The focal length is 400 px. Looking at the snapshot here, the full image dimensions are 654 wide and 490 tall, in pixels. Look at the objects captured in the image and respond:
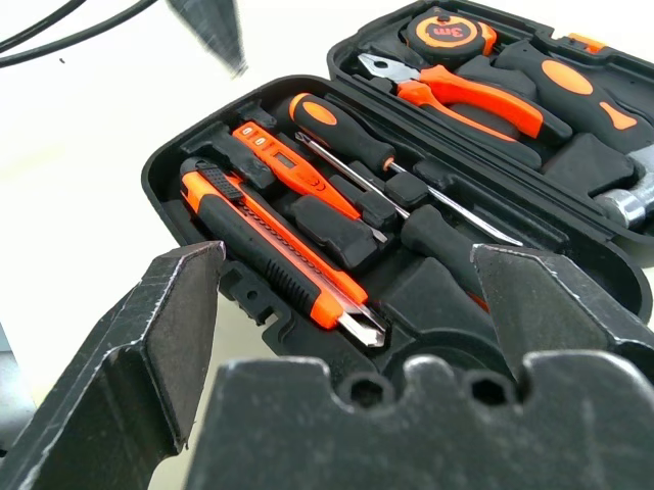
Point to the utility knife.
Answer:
(277, 256)

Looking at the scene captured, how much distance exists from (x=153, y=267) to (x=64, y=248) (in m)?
0.21

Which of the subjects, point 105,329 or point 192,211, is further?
point 192,211

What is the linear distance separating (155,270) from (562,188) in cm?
20.2

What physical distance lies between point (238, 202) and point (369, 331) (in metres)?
0.10

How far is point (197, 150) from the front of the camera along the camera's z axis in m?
0.25

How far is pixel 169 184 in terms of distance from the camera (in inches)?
9.53

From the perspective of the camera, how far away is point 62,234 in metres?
0.24

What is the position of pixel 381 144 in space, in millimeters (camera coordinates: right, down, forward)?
(34, -58, 237)

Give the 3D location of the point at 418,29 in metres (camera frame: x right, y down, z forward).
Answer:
(0.071, -0.161, 0.303)

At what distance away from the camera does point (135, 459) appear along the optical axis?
61 millimetres

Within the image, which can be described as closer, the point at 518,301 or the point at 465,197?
the point at 518,301

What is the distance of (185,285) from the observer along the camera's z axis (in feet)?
0.24

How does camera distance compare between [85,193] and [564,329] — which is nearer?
[564,329]

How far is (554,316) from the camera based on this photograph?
0.226 feet

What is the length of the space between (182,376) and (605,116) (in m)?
0.27

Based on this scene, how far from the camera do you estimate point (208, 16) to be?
0.534 feet

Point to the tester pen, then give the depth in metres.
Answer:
(281,164), 0.237 metres

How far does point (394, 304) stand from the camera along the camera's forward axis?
0.592ft
